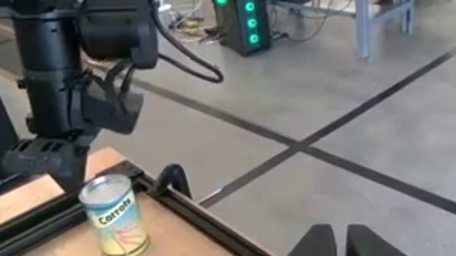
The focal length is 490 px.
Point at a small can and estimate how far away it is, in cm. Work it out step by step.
Position in the image: (109, 201)
Edges: (96, 225), (138, 207)
Size in pixels = √((138 − 96)² + (225 − 207)²) = 46 px
Actual size ≈ 5.8 cm
Distance from the camera = focal length × actual size ÷ size in pixels = 490 × 5.8 ÷ 46 = 61.8 cm
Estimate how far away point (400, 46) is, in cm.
379.5
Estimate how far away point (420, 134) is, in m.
2.654
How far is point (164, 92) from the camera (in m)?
3.482
